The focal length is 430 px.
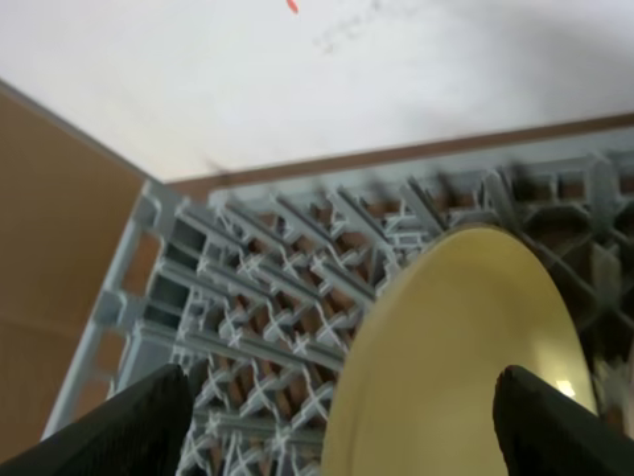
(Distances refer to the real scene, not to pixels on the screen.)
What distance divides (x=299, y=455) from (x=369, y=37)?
29.7 centimetres

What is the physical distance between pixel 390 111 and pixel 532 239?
0.504 ft

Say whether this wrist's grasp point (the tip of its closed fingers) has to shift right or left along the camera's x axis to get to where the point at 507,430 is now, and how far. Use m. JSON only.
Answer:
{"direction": "right", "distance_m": 0.035}

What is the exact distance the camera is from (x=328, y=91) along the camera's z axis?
35.2 centimetres

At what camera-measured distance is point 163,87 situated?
1.314 ft

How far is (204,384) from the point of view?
14.87 inches

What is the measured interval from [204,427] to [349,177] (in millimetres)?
244

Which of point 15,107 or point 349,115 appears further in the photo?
point 15,107

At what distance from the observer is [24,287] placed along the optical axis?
464mm

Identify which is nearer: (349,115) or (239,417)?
(239,417)

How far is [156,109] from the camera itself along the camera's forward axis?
43.6cm

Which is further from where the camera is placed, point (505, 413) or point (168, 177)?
point (168, 177)

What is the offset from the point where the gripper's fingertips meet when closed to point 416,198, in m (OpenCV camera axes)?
(0.065, -0.060, 0.195)

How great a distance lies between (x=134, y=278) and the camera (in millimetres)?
401

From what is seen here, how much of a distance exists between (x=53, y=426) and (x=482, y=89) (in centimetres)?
41.2

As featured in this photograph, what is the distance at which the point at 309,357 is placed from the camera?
322 millimetres

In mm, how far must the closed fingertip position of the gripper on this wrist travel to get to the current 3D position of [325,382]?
237

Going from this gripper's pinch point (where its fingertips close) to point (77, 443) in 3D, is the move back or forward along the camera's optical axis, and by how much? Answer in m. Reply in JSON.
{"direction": "back", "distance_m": 0.031}

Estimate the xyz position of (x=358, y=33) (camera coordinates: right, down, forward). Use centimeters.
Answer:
(2.9, -14.0, 29.3)

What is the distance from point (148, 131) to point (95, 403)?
281 mm

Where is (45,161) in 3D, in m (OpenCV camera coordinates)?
(-0.297, -0.083, 0.480)

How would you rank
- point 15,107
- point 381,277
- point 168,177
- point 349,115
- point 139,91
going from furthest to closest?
point 168,177, point 15,107, point 139,91, point 349,115, point 381,277

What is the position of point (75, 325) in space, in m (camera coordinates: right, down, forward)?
(-0.279, 0.102, 0.507)

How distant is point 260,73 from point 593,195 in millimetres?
259

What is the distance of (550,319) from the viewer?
19.7cm

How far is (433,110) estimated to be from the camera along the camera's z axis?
34.1 centimetres

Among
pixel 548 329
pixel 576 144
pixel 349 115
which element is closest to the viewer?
pixel 548 329
